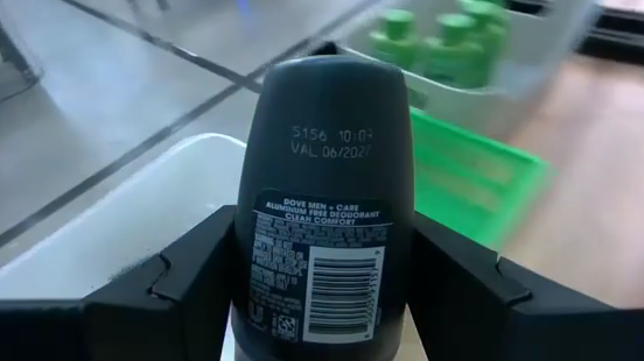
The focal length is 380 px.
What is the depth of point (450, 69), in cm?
30.5
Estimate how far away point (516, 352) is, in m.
0.06
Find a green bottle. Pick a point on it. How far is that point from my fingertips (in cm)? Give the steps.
Where the fingertips would meet: at (317, 231), depth: about 11.0 cm
Green bottle: at (452, 51), depth: about 29.6 cm
Ahead = object depth - fingertip depth = 29.6 - 11.0 = 18.6 cm
Right of the fingertips: about 12.3 cm
Down from the fingertips: about -10.8 cm
Total distance = sqrt(ahead^2 + right^2 + down^2) = sqrt(18.6^2 + 12.3^2 + (-10.8)^2) = 24.8 cm
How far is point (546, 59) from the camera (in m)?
0.35
